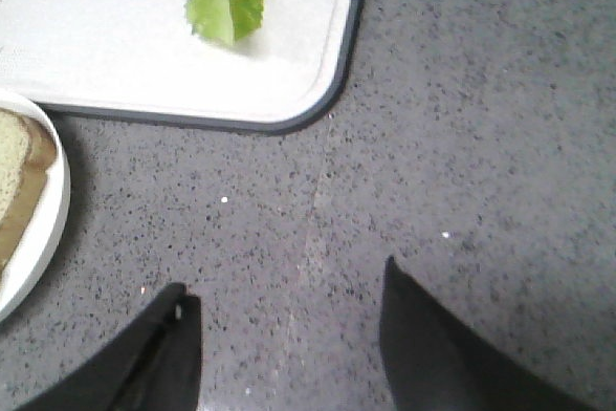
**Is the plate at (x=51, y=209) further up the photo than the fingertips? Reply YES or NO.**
YES

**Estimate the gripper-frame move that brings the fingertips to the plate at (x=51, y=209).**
left by 14.6 centimeters, down by 6.3 centimeters and forward by 19.9 centimeters

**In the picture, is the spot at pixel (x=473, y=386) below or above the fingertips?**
below

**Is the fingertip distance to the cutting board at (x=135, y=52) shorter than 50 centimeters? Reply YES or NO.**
YES

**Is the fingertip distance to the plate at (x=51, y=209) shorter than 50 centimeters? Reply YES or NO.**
YES

